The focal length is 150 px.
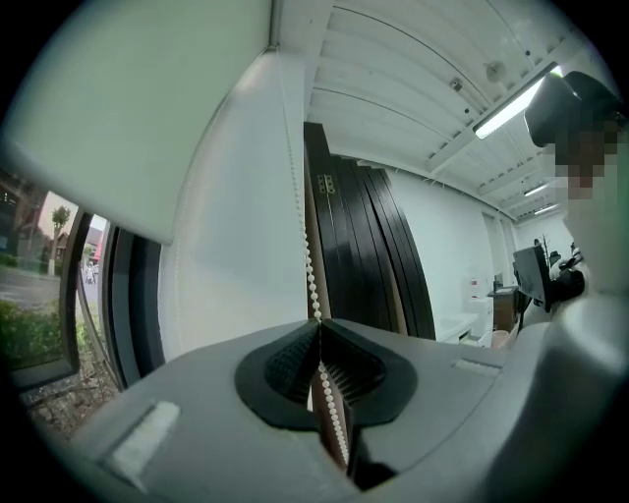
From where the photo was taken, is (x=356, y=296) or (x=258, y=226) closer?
(x=258, y=226)

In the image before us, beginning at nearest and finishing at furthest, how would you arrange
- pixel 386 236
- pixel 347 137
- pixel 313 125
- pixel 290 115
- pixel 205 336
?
pixel 205 336, pixel 290 115, pixel 313 125, pixel 386 236, pixel 347 137

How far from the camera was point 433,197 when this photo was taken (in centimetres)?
176.2

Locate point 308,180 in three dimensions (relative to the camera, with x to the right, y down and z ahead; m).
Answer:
(-0.015, -0.156, 0.315)

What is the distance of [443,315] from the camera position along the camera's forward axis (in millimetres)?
1337

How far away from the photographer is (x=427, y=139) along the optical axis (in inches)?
50.04

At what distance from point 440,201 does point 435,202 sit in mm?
156

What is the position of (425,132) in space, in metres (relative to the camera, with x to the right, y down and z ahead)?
(1.245, -1.326, 1.174)

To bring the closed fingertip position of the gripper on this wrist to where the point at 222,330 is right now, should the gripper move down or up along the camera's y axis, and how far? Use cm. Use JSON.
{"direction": "down", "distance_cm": 6.7}

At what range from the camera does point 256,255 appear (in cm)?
21.7

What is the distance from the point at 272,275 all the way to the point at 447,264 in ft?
7.266

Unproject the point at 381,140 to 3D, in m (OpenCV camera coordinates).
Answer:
(0.770, -1.245, 1.390)

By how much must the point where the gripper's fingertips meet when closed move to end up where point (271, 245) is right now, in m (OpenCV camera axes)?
(-0.075, -0.060, 0.116)

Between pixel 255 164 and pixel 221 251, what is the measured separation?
0.172 meters

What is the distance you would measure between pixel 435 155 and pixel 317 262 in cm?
235.8

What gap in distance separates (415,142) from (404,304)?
195.8 cm

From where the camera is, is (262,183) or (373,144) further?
(373,144)

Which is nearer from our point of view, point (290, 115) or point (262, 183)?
point (262, 183)

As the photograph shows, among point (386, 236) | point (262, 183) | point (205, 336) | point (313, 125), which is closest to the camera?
point (205, 336)

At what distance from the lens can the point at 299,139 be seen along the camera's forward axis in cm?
28.2

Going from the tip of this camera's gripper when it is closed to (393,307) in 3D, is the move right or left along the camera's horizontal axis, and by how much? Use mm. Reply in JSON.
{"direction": "right", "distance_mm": 233}

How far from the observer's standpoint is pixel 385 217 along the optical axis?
0.470m

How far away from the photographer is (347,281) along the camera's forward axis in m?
0.278

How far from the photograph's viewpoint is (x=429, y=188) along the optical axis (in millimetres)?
1795

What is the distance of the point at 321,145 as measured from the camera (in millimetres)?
342

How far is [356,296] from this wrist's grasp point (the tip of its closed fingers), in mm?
184

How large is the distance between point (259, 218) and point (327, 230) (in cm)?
13.1
